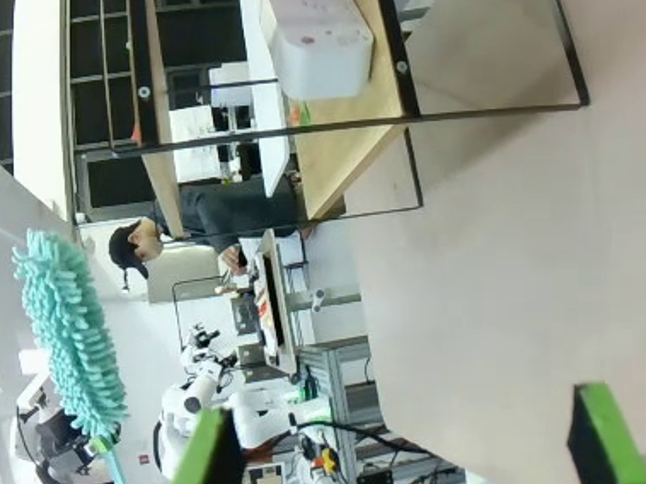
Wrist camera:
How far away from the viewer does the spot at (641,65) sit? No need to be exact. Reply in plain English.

I'd say 15 inches.

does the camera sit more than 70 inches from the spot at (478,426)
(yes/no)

No.

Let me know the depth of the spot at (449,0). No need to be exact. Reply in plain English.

Estimated at 26 inches.

